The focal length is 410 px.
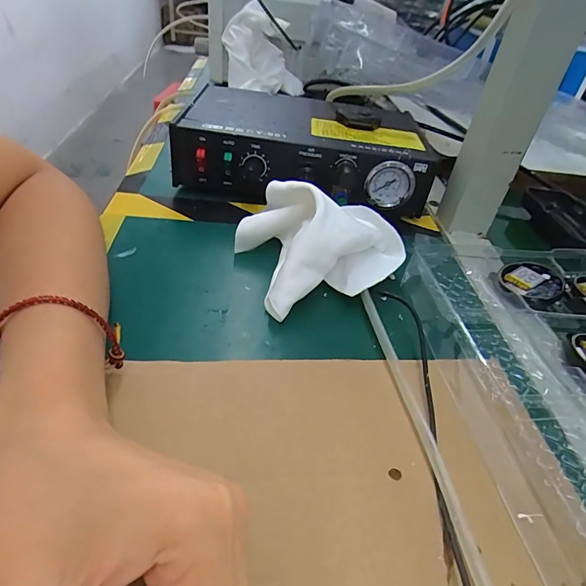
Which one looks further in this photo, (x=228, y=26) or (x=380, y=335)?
(x=228, y=26)

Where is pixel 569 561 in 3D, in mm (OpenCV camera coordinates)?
(117, 114, 175)

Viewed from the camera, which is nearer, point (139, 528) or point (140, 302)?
point (139, 528)

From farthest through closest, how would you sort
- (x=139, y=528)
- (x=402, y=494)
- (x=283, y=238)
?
(x=283, y=238) → (x=402, y=494) → (x=139, y=528)

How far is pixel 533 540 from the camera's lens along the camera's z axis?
17.9cm

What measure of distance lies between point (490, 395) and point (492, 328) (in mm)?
65

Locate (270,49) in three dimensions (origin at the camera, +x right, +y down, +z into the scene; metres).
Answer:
(-0.034, -0.363, 0.614)

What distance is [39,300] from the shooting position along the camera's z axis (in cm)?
18.2

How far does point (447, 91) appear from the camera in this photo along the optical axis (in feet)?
1.438

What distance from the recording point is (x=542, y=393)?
24.3cm

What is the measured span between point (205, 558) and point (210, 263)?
0.777 feet

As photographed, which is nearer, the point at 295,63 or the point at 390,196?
the point at 390,196

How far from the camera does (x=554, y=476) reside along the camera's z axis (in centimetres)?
20.2

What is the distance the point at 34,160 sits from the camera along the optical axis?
0.859ft

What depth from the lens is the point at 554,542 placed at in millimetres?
179

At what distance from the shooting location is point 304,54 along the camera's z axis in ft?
2.031

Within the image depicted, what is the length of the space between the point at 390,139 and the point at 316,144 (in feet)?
0.279

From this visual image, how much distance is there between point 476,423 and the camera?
223 mm

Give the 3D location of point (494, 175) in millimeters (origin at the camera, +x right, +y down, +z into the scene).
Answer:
(172, -100, 351)

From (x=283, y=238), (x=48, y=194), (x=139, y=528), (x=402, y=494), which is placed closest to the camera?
(x=139, y=528)

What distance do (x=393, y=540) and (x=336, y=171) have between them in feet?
0.910

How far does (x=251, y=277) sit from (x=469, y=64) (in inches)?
10.84

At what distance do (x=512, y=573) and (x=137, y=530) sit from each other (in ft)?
0.511
